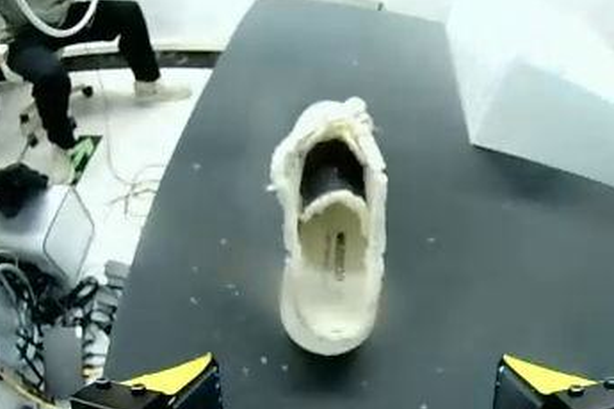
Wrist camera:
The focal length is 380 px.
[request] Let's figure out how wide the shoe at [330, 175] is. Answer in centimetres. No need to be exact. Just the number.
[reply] 8
